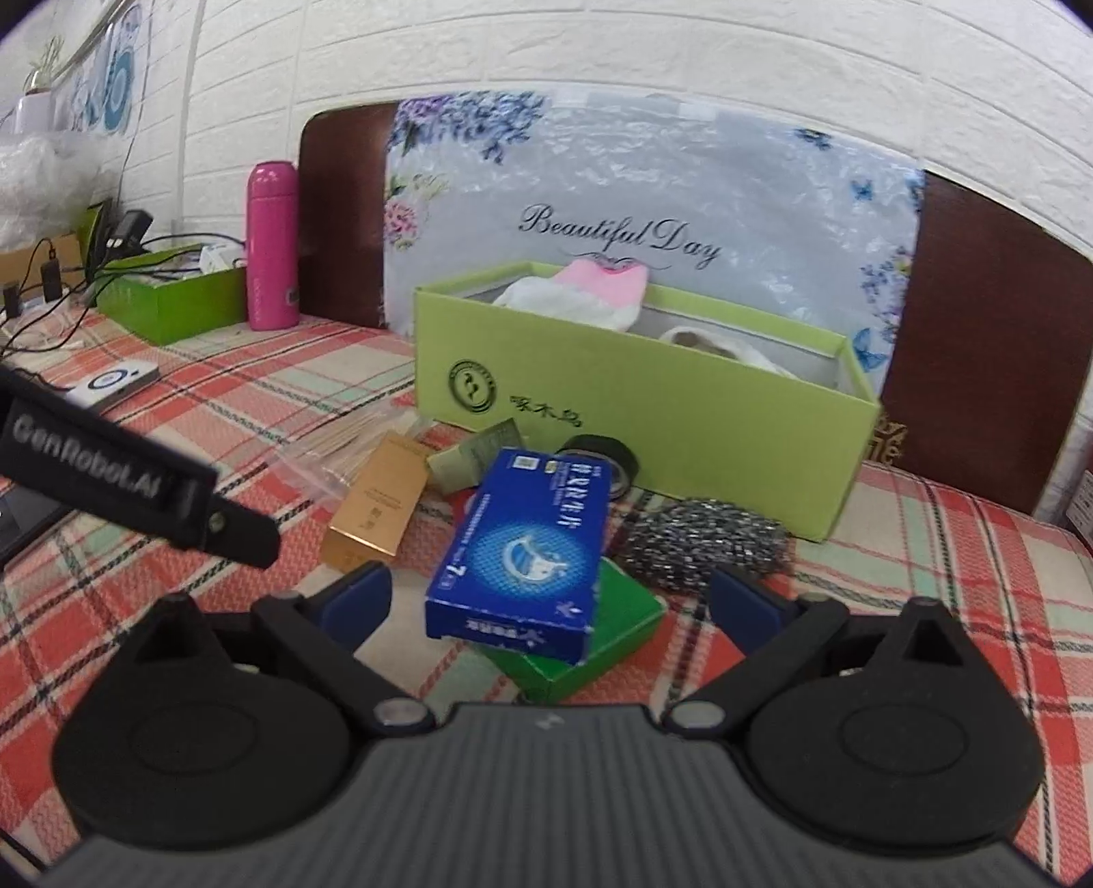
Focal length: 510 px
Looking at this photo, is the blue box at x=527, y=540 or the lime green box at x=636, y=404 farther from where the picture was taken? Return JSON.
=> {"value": "lime green box"}
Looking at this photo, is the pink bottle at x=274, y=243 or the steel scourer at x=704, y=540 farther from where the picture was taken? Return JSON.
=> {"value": "pink bottle"}
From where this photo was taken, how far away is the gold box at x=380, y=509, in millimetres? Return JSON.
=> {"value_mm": 218}
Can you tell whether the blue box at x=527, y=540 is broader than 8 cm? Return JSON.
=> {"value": false}
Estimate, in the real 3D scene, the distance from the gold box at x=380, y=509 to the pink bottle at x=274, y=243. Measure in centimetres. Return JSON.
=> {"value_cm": 43.3}
